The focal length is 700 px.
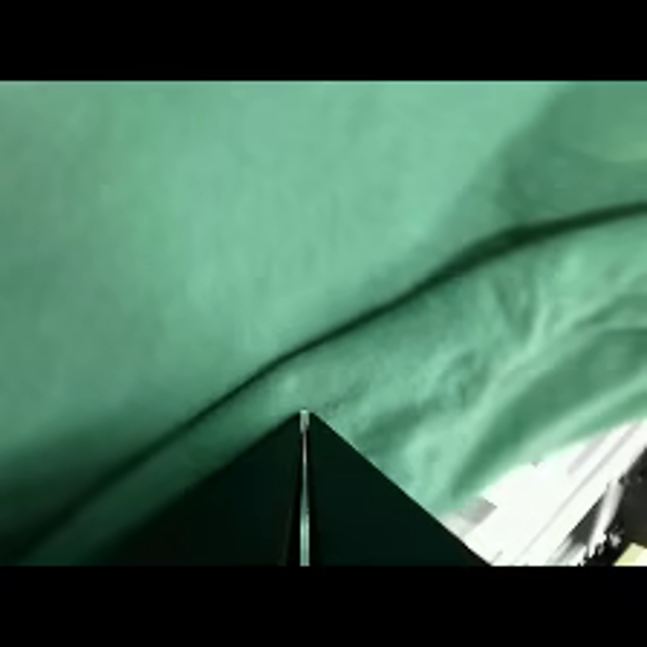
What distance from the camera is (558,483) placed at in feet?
1.417

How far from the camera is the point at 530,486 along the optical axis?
0.392 m

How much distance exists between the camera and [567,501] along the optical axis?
0.466m

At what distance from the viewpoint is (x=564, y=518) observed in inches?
18.89

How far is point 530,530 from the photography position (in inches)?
17.49

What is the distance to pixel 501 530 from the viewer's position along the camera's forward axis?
1.314ft

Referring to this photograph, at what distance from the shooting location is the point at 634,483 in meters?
0.524
